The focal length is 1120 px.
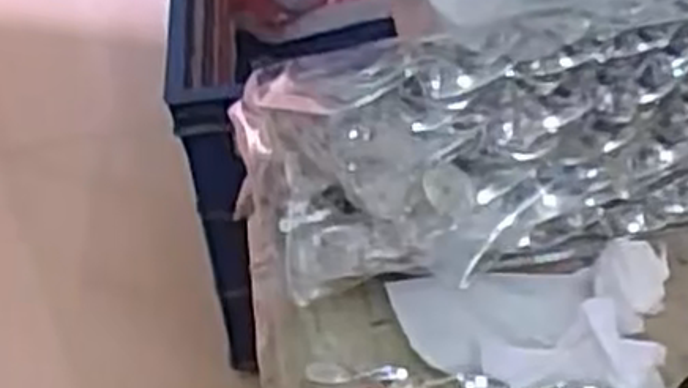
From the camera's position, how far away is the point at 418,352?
531mm

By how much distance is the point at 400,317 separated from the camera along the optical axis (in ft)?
1.826

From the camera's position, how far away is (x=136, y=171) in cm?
210.0

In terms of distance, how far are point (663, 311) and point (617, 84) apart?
125mm

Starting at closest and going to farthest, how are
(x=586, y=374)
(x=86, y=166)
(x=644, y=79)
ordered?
(x=586, y=374), (x=644, y=79), (x=86, y=166)

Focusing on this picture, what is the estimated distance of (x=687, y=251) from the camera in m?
0.576

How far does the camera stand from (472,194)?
518 mm

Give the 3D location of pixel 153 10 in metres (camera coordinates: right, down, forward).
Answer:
(-0.438, -0.424, 2.588)

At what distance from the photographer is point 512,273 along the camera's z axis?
1.871 ft

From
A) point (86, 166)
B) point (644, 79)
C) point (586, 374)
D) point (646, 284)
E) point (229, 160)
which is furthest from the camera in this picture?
point (86, 166)

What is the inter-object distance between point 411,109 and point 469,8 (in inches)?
7.21

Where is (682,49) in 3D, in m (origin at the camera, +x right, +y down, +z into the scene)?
(0.194, -0.083, 0.634)

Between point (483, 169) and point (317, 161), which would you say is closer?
point (483, 169)

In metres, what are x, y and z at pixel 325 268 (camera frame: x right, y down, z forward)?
(-0.009, 0.039, 0.588)

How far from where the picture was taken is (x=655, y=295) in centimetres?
54.1

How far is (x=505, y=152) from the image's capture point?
1.766 ft

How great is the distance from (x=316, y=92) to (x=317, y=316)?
4.68 inches

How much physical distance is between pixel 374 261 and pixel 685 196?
0.563 ft

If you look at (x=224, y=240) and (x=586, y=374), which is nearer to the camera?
(x=586, y=374)

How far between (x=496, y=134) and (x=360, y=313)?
0.112 m

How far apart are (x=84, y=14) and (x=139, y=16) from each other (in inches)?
5.61
